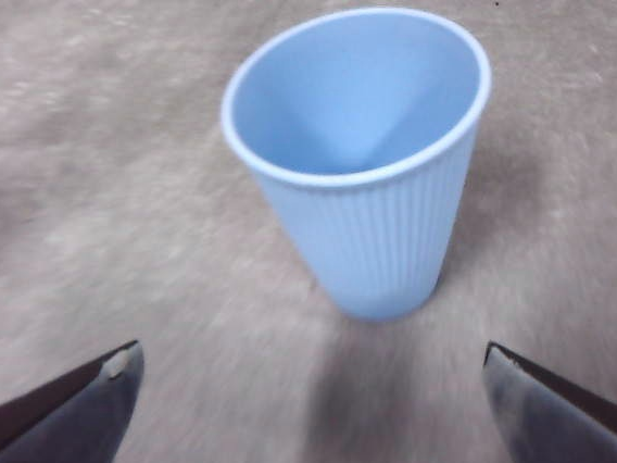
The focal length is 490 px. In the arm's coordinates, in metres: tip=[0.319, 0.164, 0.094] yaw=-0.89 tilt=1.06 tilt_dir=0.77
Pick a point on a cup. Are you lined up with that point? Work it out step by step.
Cup: pixel (349, 114)
Going straight down, the gripper lands at: (345, 447)
Offset right in the picture ≈ 0.014 m
Offset up in the picture ≈ 0.101 m
Picture right, in the arm's axes = (cos(yaw), sin(yaw)) = (cos(-0.89), sin(-0.89)) = (0.629, -0.777)
Picture up, in the arm's axes = (-sin(yaw), cos(yaw)) = (0.777, 0.629)
Move = offset right × picture right + offset up × picture up = 0.014 × (0.629, -0.777) + 0.101 × (0.777, 0.629) = (0.087, 0.053) m
Target = tip + move = (0.319, 0.164) + (0.087, 0.053) = (0.406, 0.217) m
Length of the move = √(0.087² + 0.053²) = 0.102 m
Lined up (within 0.02 m)? 0.102 ≥ 0.02, so no
